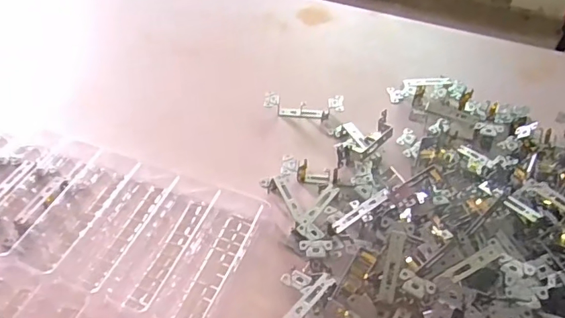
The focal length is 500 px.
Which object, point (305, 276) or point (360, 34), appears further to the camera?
point (360, 34)

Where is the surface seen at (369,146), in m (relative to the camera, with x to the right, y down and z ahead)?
(0.105, -0.015, 0.601)

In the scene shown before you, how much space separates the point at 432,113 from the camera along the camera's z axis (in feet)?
2.195

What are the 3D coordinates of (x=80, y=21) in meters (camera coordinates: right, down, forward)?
(-0.359, -0.245, 0.879)

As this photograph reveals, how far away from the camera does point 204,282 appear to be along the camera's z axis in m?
0.505

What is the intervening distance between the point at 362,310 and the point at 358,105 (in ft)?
1.095

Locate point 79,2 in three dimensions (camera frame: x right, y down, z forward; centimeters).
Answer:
(-38.5, -29.7, 94.0)

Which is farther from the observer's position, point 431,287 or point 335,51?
point 335,51

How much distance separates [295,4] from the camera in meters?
0.905

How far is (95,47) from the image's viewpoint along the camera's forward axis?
797 millimetres

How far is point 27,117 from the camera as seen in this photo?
66.1 centimetres

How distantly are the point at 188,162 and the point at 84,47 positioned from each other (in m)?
0.325

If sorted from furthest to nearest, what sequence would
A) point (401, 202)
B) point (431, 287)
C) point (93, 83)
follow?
point (93, 83) > point (401, 202) > point (431, 287)

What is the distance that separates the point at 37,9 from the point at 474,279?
86.3 centimetres

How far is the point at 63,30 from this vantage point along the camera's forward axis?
84.5 cm

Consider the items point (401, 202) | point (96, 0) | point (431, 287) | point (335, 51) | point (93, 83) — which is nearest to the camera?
point (431, 287)

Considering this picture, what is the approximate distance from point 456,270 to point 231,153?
300 millimetres

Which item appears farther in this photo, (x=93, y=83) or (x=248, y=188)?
(x=93, y=83)

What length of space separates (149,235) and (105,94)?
0.253 m

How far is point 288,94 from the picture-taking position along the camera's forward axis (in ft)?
2.357

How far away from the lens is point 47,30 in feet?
2.760

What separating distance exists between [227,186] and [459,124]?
12.59 inches

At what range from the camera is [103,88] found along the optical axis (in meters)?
0.704
